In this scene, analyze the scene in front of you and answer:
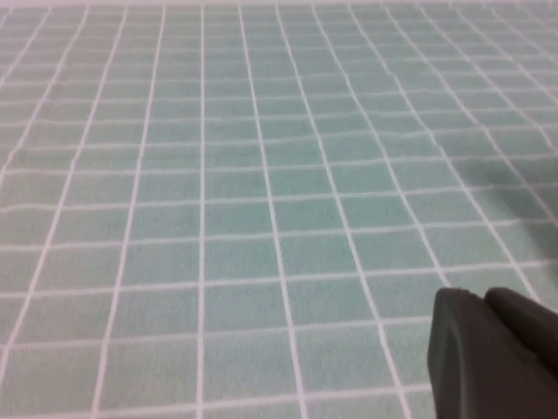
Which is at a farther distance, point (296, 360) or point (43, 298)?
point (43, 298)

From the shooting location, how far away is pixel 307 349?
10.89 inches

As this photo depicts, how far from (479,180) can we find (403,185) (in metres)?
0.06

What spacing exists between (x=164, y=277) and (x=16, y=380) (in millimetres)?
93

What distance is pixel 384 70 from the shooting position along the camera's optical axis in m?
0.55

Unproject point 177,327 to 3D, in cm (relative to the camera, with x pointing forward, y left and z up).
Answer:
(28.7, 5.3, -6.0)

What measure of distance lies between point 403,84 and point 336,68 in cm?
7.2

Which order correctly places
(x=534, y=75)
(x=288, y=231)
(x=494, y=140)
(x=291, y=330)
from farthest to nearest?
1. (x=534, y=75)
2. (x=494, y=140)
3. (x=288, y=231)
4. (x=291, y=330)

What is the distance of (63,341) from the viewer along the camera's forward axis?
279mm

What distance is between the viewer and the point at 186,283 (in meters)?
0.31

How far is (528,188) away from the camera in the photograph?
39.1 cm

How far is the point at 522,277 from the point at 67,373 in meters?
0.26

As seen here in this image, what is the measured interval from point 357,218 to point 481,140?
15.6 cm

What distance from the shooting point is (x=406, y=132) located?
45.4cm

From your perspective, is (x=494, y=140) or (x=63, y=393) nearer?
(x=63, y=393)

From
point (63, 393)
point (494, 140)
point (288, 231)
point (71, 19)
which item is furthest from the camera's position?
point (71, 19)

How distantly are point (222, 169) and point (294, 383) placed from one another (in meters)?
0.20

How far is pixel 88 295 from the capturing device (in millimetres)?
305

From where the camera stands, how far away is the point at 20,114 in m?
0.47

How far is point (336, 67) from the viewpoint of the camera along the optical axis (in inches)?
21.91

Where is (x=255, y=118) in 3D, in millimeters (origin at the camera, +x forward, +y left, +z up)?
(471, 19, 89)

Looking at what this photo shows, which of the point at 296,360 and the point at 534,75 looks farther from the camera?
the point at 534,75

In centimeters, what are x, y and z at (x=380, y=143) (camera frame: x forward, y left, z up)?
(43.9, -8.7, 6.2)
